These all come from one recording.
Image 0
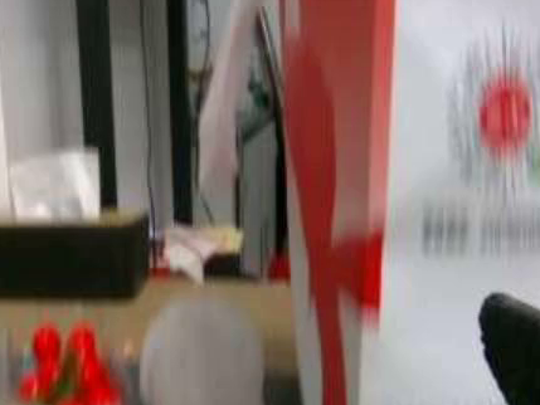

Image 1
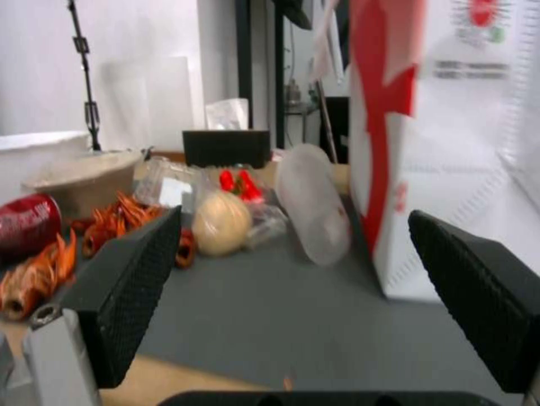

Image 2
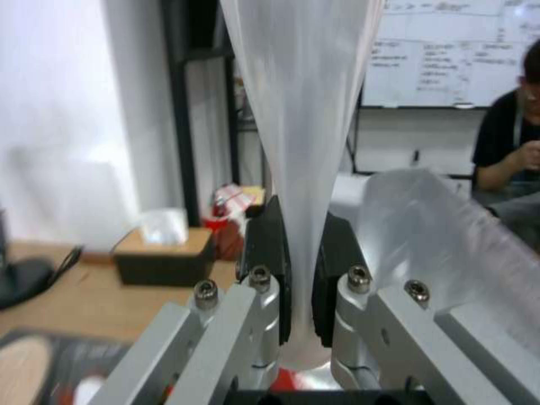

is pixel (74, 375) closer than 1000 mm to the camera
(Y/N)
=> Y
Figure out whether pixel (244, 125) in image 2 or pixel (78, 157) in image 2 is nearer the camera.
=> Pixel (78, 157) in image 2, it seems.
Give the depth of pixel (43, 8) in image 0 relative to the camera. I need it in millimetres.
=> 920 mm or so.
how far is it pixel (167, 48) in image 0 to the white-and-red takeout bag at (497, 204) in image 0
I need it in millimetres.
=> Roughly 1214 mm.
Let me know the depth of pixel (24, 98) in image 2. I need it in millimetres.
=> Somewhere near 694 mm.
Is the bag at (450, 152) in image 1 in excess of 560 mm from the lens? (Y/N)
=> N
